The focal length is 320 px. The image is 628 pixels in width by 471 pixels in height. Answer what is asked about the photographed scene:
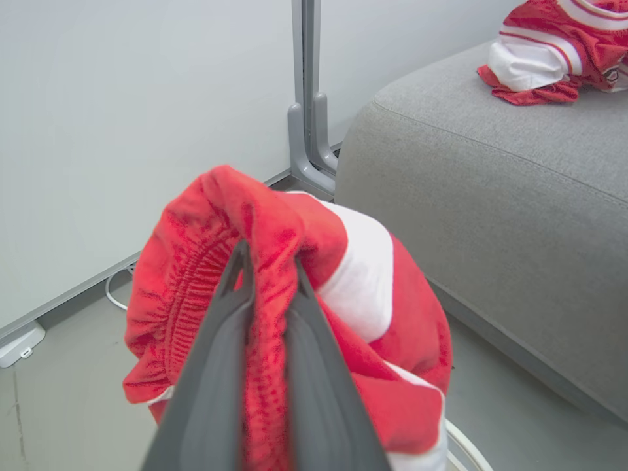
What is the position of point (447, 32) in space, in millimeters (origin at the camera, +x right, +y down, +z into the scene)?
(400, -609, 980)

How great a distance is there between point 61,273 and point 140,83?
0.37 m

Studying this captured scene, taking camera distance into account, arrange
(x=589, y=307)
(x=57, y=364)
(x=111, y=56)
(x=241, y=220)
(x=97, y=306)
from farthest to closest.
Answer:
(x=97, y=306), (x=57, y=364), (x=111, y=56), (x=589, y=307), (x=241, y=220)

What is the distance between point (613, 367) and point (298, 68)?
26.90 inches

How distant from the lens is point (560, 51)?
0.38 meters

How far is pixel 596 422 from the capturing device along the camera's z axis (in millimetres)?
484

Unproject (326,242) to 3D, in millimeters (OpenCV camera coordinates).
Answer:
(4, 2, 91)

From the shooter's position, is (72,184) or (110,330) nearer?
(72,184)

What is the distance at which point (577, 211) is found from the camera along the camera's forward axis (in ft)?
1.12

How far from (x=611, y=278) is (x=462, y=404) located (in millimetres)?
281

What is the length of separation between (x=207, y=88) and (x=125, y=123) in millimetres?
157

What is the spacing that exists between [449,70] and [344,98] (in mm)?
350

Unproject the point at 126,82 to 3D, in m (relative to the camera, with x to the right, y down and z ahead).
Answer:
(-0.286, -0.237, 0.449)

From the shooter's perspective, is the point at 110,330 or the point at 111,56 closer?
the point at 111,56

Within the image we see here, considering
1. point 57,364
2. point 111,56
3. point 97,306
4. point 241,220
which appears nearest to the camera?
point 241,220

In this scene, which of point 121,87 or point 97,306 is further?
point 97,306

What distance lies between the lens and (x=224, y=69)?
0.56 m

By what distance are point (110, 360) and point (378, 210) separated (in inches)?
21.37

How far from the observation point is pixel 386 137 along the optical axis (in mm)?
476

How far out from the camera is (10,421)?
18.09 inches

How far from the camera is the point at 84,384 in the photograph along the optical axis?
50.8 centimetres

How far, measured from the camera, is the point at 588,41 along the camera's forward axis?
1.184ft

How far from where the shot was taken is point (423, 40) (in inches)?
36.22
